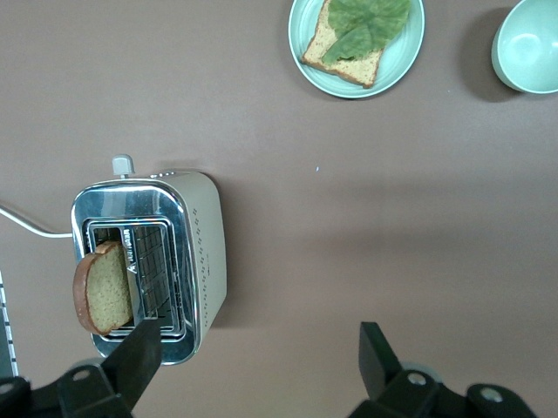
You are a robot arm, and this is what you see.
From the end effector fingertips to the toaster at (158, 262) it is 31.4 cm.
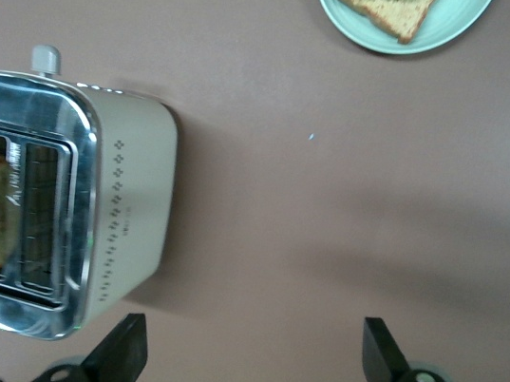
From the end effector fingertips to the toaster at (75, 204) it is 23.9 cm.
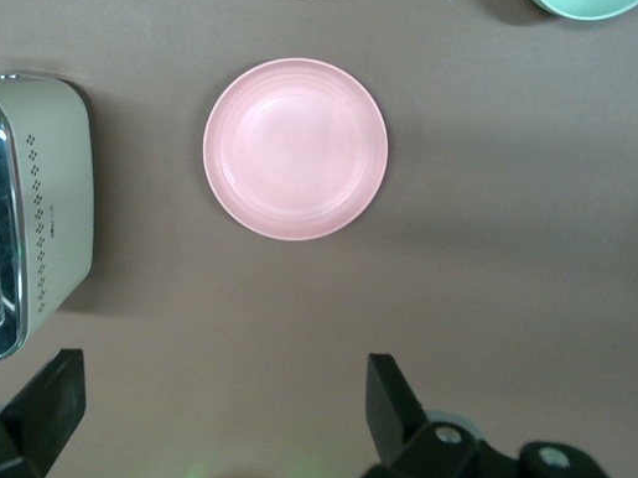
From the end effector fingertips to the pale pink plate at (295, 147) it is 39.8 cm.
